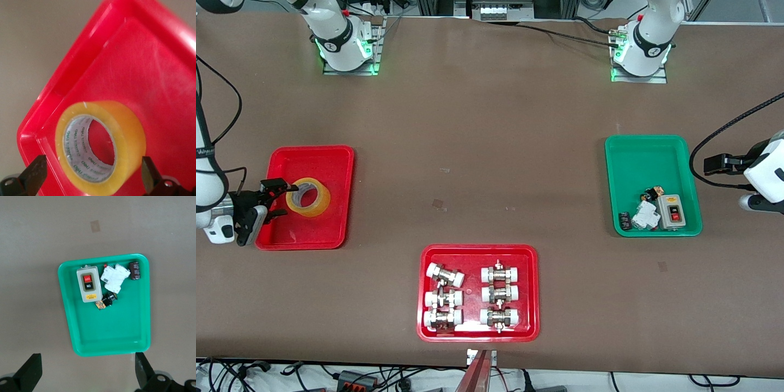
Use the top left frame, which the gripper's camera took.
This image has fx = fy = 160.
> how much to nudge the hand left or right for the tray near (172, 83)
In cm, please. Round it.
right: 9 centimetres
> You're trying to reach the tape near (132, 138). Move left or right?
right
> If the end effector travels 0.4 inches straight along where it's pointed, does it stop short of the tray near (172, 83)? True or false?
true
